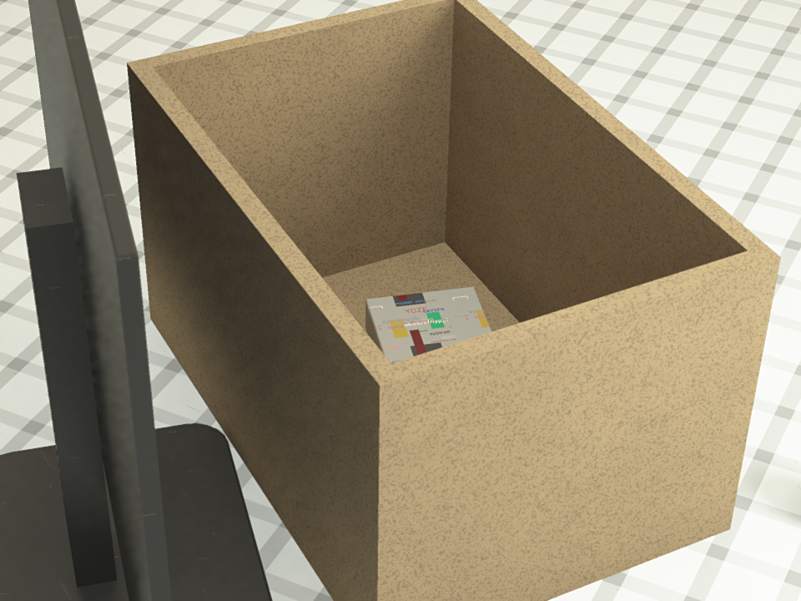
Q: Pick the farther one: pixel (524, 281) or pixel (653, 98).
A: pixel (653, 98)
Q: Looking at this photo, what's the depth of pixel (102, 10)?
A: 1.67 m
Q: Between pixel (172, 24) and pixel (381, 330), what's closest to the camera?
A: pixel (381, 330)
Q: Estimate how far from the lens pixel (286, 524) is.
A: 1.10 m
Q: Quick one: depth of pixel (564, 529)?
A: 1.02 m
Q: Find the distance between pixel (564, 529) and pixel (286, 524).
A: 0.19 m
